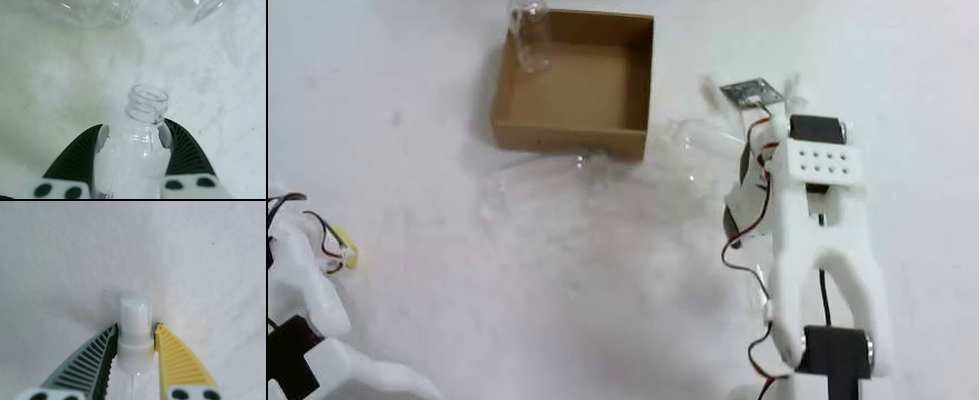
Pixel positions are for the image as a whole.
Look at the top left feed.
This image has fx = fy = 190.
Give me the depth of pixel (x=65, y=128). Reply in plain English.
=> Somewhere near 19.4 centimeters.
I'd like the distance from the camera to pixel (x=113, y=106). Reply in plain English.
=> It's roughly 17.9 centimeters from the lens.
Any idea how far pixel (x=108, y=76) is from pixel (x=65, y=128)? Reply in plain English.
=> Somewhere around 7.6 centimeters.
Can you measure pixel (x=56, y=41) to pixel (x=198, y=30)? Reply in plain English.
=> Best guess: 11.4 centimeters.
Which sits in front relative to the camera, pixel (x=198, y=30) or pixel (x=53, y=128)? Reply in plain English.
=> Pixel (x=198, y=30) is nearer the lens.
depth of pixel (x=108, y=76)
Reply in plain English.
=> The camera is 16.6 centimeters from pixel (x=108, y=76).
